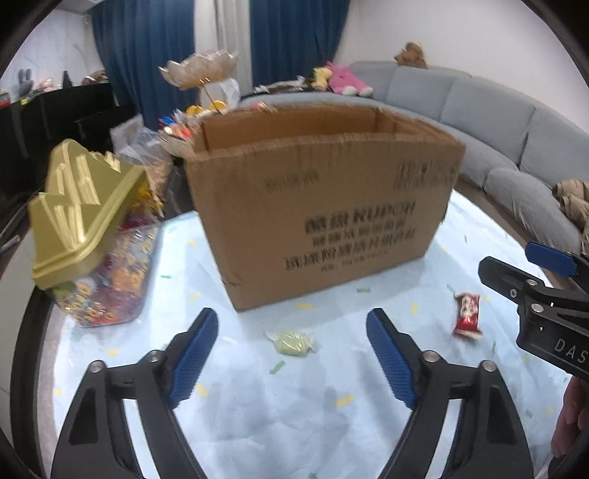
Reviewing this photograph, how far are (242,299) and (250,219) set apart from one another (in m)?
0.08

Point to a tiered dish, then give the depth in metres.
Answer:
(198, 70), 0.329 metres

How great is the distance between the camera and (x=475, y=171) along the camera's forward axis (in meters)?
0.64

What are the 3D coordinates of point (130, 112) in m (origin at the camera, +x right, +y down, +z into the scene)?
(-1.609, -1.375, 1.504)

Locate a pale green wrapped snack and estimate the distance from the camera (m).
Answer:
(294, 343), 0.174 m

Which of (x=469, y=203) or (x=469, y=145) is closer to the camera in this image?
(x=469, y=203)

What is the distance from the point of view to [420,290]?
0.695ft

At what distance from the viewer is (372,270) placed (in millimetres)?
223

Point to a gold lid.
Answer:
(84, 221)

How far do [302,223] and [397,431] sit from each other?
6.85 inches

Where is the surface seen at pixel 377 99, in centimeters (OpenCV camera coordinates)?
(82.0, -144.3, 170.8)

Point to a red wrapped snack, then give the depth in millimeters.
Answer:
[467,313], 166 millimeters

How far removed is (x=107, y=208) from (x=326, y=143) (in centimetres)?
21.4

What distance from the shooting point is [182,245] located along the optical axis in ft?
0.91

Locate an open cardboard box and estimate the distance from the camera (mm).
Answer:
(324, 206), 147 mm

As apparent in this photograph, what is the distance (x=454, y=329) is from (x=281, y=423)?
0.579 feet

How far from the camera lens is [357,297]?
0.21 metres

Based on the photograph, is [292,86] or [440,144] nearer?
[440,144]

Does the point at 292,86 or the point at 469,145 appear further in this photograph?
the point at 292,86

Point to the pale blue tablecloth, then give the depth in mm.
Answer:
(257, 413), 137 mm

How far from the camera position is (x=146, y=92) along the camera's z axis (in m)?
1.52

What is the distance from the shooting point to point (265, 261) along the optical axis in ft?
0.55

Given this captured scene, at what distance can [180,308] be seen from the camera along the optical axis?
207 millimetres
